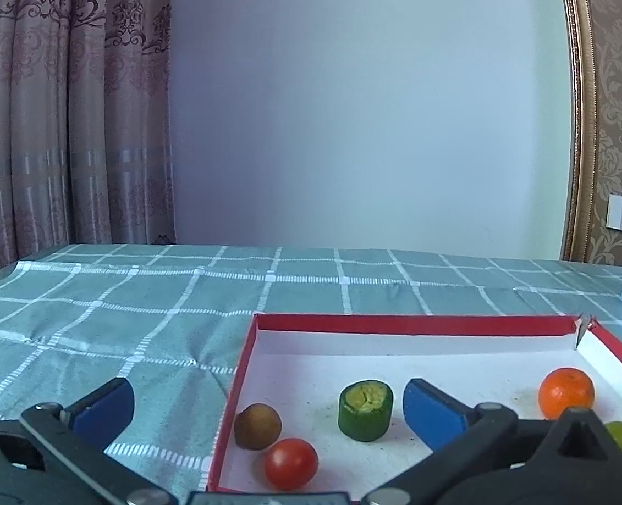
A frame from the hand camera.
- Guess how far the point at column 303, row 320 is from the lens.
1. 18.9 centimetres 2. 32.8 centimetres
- 2. 32.8 centimetres
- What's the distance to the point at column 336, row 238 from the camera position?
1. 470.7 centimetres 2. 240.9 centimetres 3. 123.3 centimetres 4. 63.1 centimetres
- 3. 123.3 centimetres
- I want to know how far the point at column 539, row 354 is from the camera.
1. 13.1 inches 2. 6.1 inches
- 1. 13.1 inches
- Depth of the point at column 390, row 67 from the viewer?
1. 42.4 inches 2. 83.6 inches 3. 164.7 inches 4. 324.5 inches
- 1. 42.4 inches
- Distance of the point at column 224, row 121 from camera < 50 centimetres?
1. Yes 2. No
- 2. No
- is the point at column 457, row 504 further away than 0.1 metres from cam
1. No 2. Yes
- 1. No
